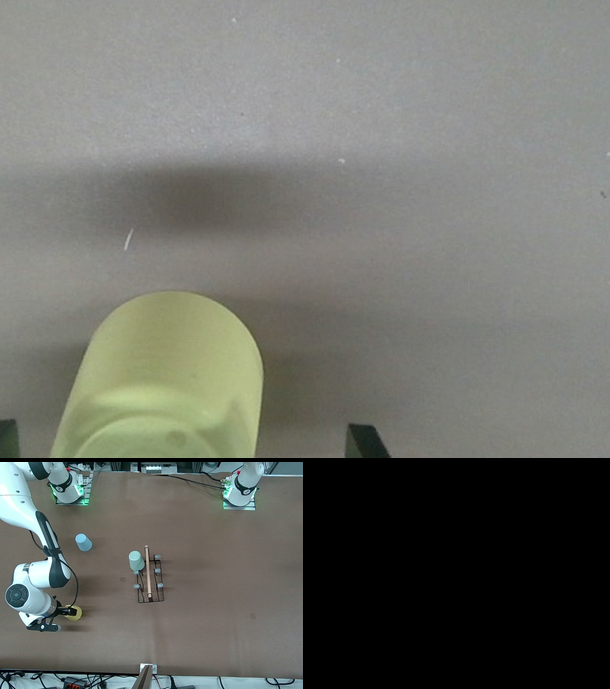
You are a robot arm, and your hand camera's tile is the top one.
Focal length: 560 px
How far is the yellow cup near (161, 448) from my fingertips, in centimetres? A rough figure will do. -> 2
